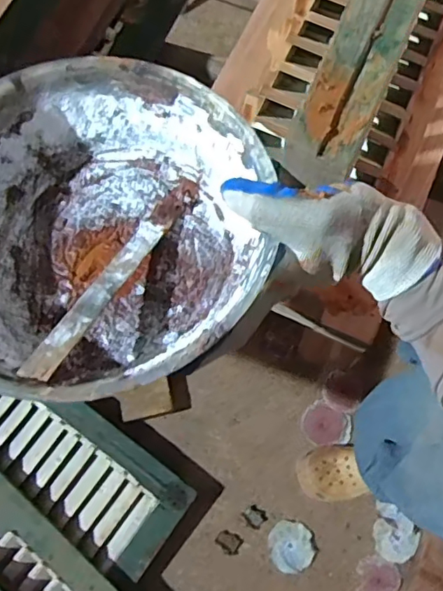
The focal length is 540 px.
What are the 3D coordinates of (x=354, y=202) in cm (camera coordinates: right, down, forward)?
(7.4, -5.2, 29.6)

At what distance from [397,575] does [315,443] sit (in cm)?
29.8

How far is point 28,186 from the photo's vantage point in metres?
0.382

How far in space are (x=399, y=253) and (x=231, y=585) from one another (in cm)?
102.9

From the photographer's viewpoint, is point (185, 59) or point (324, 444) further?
point (324, 444)

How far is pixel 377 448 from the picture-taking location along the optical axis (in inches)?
39.26

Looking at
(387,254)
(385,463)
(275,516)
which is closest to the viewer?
(387,254)

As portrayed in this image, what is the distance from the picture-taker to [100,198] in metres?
0.380

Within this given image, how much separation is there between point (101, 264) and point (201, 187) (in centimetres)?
8.6

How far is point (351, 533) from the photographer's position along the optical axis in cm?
114.9

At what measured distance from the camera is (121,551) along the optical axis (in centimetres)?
109.0

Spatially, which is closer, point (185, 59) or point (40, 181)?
point (40, 181)

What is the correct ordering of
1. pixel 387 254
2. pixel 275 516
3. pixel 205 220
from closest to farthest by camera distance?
pixel 387 254 → pixel 205 220 → pixel 275 516

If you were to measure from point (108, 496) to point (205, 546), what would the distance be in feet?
0.740

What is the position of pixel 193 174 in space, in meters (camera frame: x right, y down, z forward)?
(-0.020, -0.086, 0.383)

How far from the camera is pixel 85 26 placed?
694mm

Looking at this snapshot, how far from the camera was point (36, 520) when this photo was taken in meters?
1.102

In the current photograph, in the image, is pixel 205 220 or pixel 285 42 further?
pixel 285 42

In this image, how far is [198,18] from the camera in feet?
5.004

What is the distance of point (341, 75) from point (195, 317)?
0.170 metres

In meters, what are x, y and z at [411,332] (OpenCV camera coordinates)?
(0.115, 0.022, 0.324)

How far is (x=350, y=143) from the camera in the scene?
29.8 centimetres

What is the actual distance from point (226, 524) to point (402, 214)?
100.2cm
